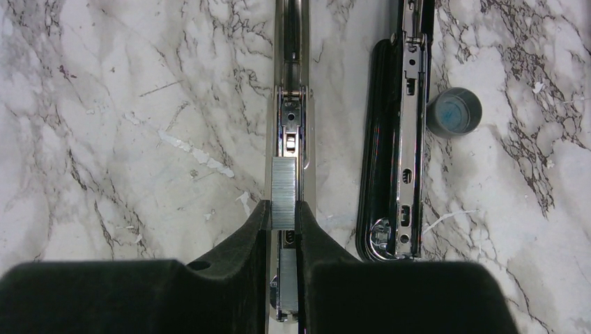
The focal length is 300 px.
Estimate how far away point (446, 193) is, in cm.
20.9
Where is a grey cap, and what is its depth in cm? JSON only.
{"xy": [454, 109], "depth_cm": 19.9}
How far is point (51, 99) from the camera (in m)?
0.210
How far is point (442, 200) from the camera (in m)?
0.209
